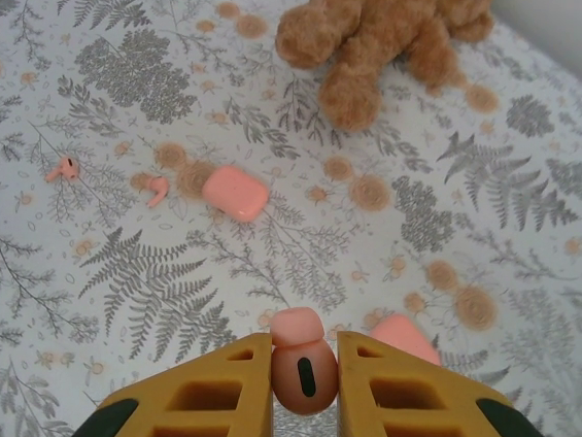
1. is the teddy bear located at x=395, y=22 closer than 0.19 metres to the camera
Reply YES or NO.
NO
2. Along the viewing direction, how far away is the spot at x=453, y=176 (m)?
The distance from the camera to the spot at x=453, y=176 is 0.427 metres.
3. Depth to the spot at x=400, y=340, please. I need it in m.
From the viewpoint of this photo, the spot at x=400, y=340 is 0.338 metres away.
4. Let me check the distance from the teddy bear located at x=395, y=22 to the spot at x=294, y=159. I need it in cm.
Between the teddy bear located at x=395, y=22 and the spot at x=294, y=159, the distance is 18.5 centimetres.
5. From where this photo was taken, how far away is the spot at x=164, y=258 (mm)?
The distance from the camera to the spot at x=164, y=258 is 378 millimetres.
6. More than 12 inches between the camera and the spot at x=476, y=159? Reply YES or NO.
YES
